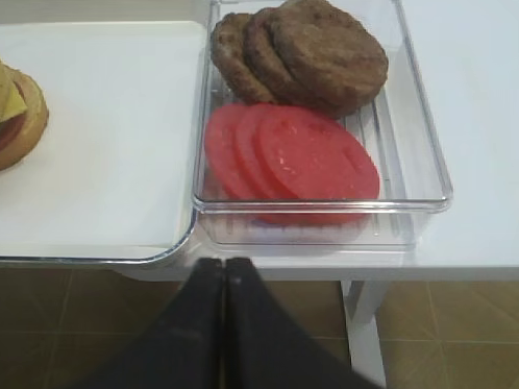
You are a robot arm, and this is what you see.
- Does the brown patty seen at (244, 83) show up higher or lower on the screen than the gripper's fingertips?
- The brown patty seen at (244, 83) is higher in the image.
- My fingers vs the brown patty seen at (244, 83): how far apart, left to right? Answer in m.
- My estimate is 0.014 m right.
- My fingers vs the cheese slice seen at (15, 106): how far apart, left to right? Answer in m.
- My estimate is 0.134 m left.
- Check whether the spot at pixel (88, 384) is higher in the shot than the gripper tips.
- No.
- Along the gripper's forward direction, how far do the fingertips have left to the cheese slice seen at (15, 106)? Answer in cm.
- Roughly 22.9 cm ahead of the tips.
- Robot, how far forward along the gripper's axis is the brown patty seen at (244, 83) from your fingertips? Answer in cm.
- 22.6 cm from the fingertips.
